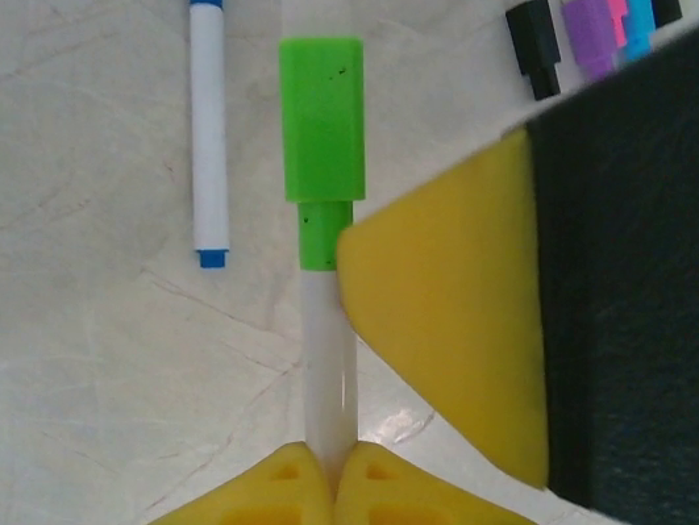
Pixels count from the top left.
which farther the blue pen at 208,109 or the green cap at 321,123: the blue pen
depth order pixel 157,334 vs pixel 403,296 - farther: pixel 157,334
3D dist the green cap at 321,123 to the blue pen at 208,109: 3.1 in
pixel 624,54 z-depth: 8.3 in
